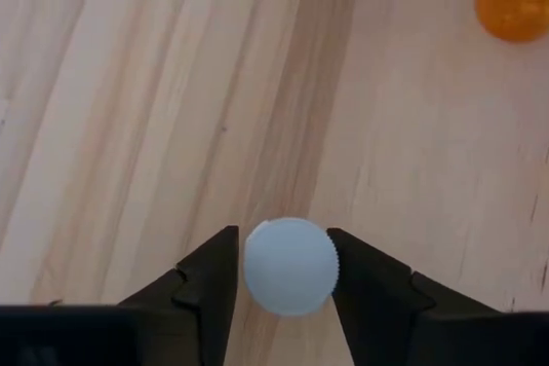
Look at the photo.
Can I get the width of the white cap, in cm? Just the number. 2.5
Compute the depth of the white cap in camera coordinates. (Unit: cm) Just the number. 9.0
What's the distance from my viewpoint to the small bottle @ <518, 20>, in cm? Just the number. 15.1
